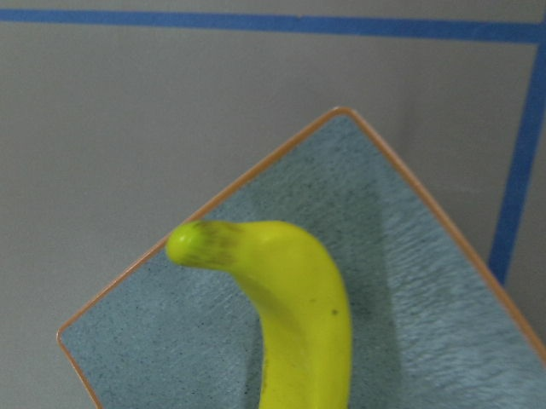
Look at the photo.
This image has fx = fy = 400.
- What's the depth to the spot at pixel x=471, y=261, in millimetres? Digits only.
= 158
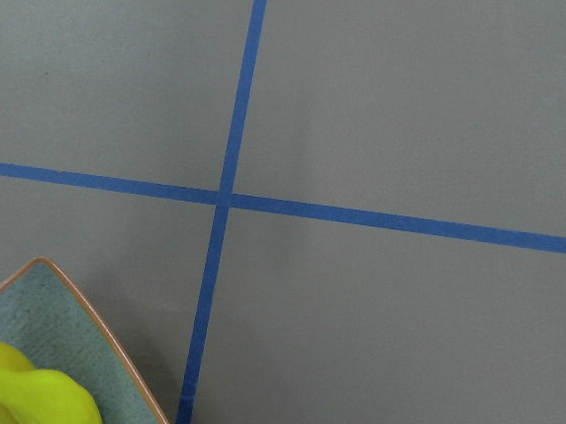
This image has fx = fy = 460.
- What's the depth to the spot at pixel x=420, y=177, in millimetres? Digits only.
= 311
